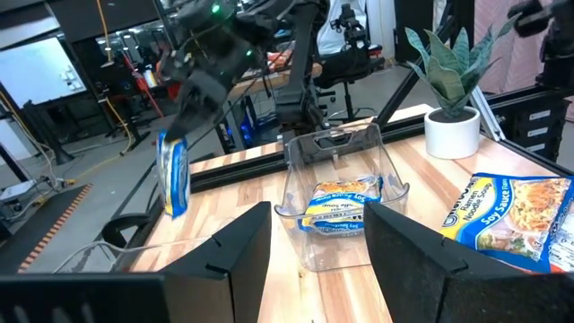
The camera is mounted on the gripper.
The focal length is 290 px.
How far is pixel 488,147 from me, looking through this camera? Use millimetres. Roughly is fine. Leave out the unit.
570
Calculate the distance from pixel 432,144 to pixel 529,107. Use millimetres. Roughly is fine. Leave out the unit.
308
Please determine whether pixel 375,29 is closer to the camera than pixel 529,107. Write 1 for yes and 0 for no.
0
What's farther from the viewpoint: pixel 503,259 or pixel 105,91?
pixel 105,91
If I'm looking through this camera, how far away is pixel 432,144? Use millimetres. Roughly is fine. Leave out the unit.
578
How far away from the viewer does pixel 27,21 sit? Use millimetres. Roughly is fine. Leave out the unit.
3299
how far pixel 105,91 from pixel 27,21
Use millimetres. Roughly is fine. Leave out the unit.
1098
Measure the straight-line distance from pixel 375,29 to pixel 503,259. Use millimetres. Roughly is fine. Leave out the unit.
3863
